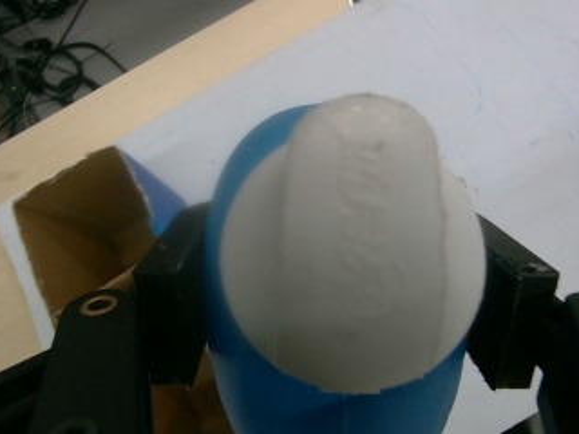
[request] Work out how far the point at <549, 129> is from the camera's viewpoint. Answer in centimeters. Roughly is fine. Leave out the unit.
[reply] 45
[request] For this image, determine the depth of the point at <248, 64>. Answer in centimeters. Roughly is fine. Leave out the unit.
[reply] 50
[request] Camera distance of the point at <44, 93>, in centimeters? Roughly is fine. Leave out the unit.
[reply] 130
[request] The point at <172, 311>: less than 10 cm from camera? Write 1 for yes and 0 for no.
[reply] 1
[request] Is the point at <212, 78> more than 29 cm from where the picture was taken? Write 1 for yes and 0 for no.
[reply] 1
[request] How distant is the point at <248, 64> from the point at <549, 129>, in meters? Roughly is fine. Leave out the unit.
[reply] 0.37
